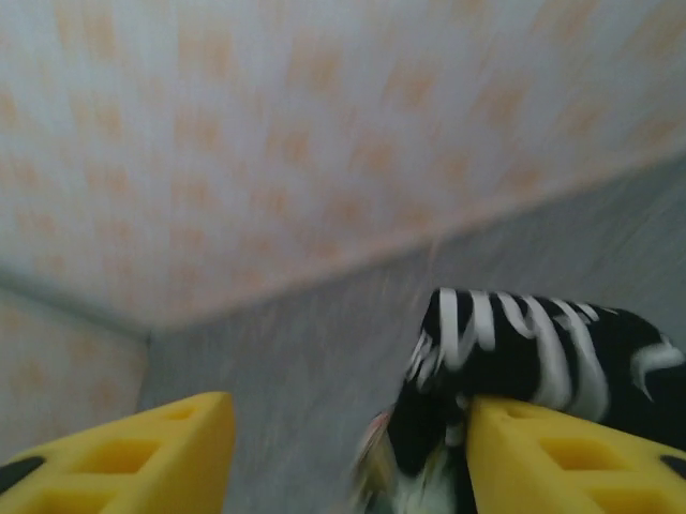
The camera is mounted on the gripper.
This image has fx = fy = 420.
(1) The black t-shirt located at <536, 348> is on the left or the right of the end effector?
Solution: Right.
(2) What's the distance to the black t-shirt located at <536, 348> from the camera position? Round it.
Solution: 9 cm.
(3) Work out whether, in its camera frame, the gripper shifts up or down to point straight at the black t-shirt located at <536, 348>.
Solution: Up.
